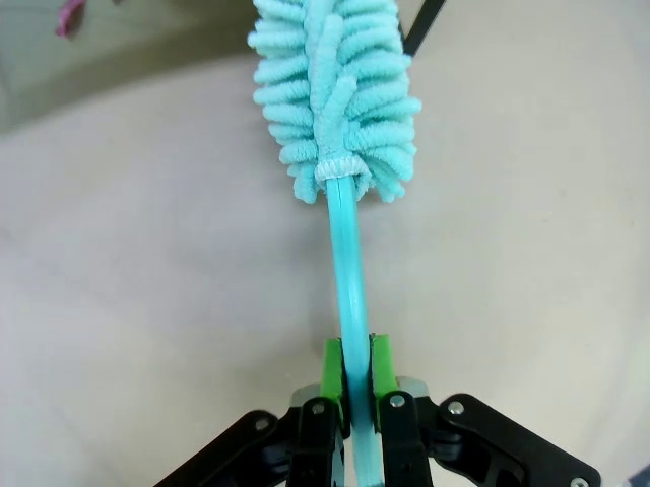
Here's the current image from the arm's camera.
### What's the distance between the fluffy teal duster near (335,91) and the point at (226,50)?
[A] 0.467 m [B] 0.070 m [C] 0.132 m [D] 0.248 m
[C]

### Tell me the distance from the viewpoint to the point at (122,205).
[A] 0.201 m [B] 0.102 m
[A]

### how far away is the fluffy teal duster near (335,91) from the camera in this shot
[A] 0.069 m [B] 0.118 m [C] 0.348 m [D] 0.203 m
[B]

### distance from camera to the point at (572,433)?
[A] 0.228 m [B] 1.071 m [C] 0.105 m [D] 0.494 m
[A]

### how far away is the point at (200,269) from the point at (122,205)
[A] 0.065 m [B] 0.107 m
[A]

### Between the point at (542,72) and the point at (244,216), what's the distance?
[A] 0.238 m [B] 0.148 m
[A]

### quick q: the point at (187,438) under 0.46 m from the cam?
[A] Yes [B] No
[A]

